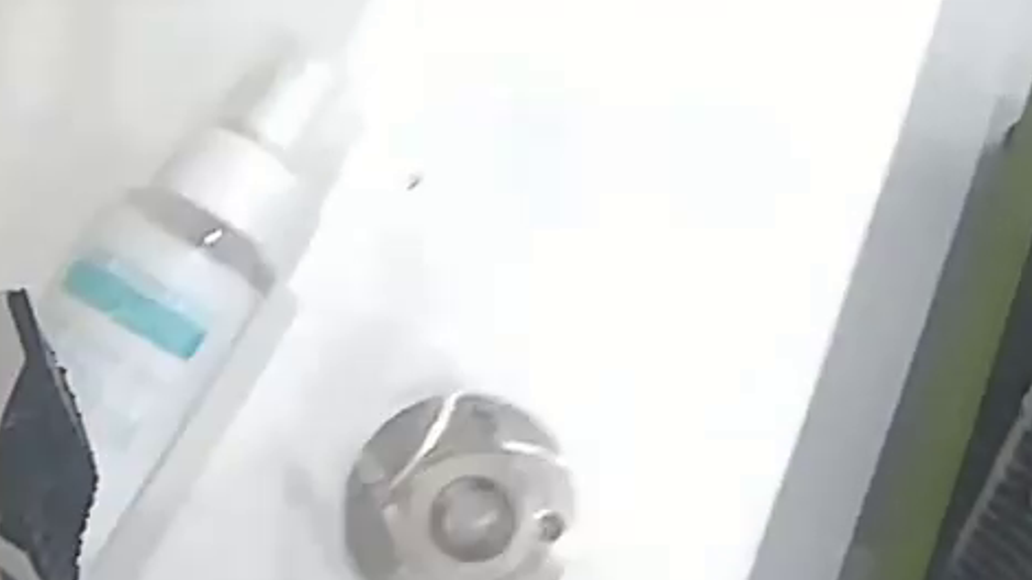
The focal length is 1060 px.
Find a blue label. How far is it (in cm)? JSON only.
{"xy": [86, 277], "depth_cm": 21.8}
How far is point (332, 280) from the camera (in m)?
0.262
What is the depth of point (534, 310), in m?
0.271
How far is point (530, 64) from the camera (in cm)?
27.9
